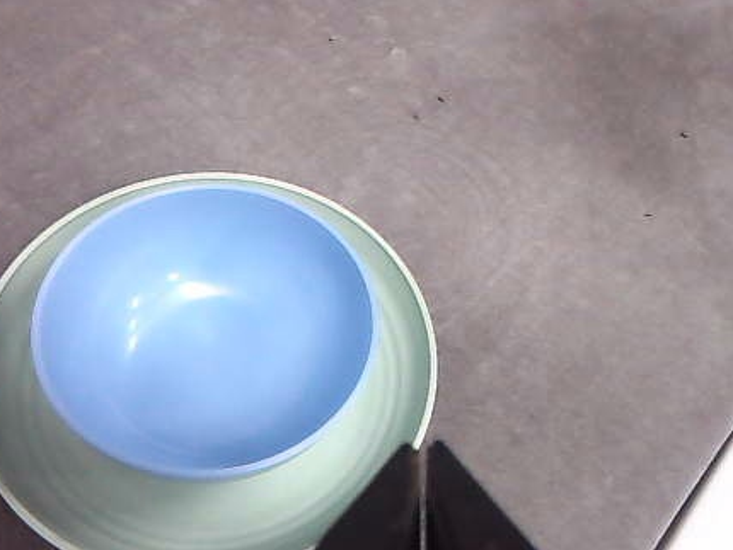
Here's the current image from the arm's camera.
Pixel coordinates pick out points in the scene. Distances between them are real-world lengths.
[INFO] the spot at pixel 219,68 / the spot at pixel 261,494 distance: 10 inches.
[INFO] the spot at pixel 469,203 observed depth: 18 inches.
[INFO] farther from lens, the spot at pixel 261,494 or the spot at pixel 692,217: The spot at pixel 692,217.
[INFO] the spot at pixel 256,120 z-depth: 18 inches.
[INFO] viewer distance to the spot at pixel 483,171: 18 inches.
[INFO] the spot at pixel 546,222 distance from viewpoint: 18 inches.
